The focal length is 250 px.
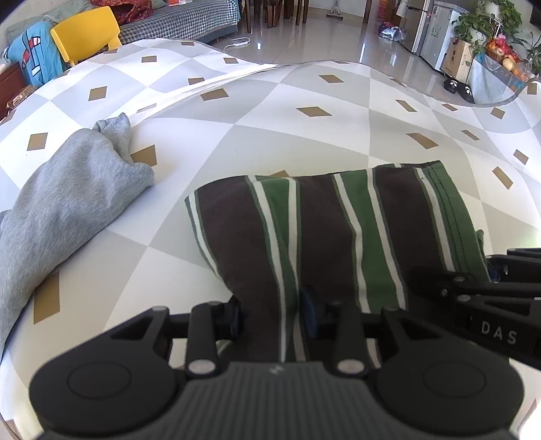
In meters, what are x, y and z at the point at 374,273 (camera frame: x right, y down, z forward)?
(0.064, 0.026, 0.154)

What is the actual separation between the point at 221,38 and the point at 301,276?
205.6 cm

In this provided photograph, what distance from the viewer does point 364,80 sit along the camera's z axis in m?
0.48

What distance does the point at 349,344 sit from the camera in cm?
6.9

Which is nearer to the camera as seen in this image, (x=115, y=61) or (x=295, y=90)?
(x=295, y=90)

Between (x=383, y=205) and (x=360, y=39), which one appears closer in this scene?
(x=383, y=205)

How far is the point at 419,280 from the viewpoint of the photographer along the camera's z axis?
13.9cm

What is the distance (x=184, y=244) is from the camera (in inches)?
7.98

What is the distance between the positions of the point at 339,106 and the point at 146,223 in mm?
351

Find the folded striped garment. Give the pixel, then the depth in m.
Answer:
(324, 230), 0.158 m

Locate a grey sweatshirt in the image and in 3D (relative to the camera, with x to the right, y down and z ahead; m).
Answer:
[64, 200], at (-0.181, -0.029, 0.158)

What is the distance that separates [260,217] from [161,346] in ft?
0.30

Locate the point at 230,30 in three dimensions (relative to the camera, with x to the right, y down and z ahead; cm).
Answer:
(-35.1, -157.3, 146.6)

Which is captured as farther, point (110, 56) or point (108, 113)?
point (110, 56)

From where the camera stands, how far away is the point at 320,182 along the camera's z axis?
0.593ft

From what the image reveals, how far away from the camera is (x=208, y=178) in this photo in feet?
0.81

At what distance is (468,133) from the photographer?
1.377ft

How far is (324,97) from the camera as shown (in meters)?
0.39

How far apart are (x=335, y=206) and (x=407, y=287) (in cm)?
7.4
